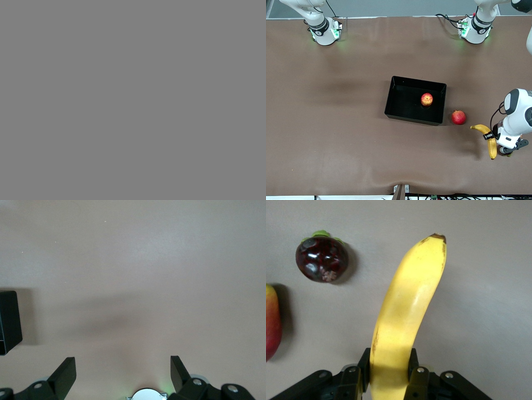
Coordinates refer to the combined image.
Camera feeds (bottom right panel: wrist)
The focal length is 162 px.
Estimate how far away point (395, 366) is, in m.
0.121
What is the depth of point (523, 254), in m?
0.235
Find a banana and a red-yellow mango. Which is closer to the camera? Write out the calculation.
Banana: at (409, 295), depth ≈ 11.4 cm
Red-yellow mango: at (270, 325), depth ≈ 21.1 cm
Compare the depths: 11.4 < 21.1
Answer: banana
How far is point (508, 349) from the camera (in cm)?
25.3
